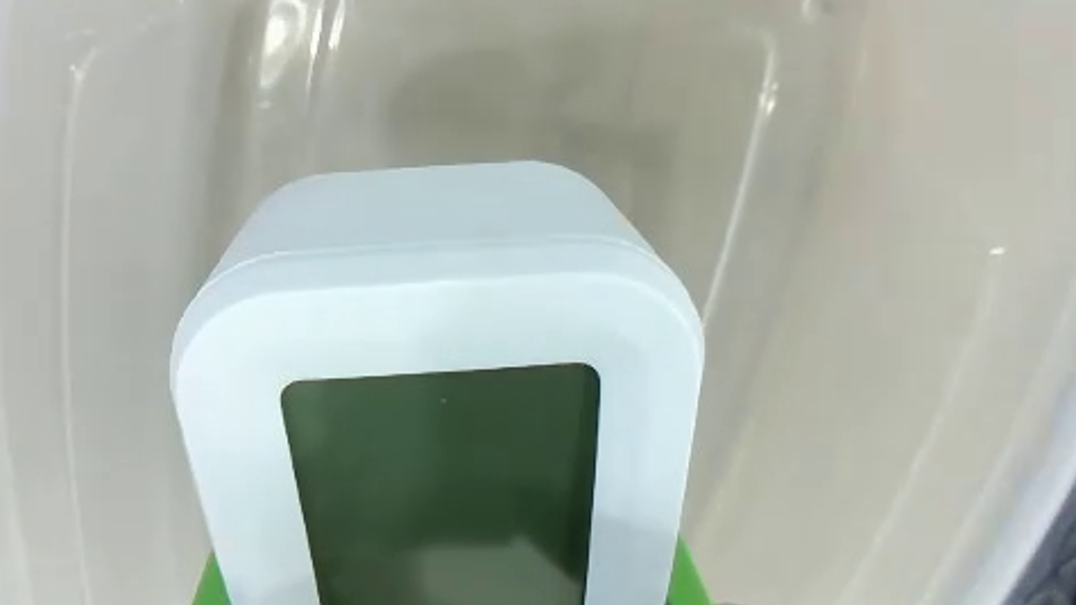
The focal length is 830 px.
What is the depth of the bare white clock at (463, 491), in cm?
10.3
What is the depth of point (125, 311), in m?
0.232
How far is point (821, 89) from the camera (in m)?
0.194
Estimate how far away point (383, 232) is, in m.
0.098
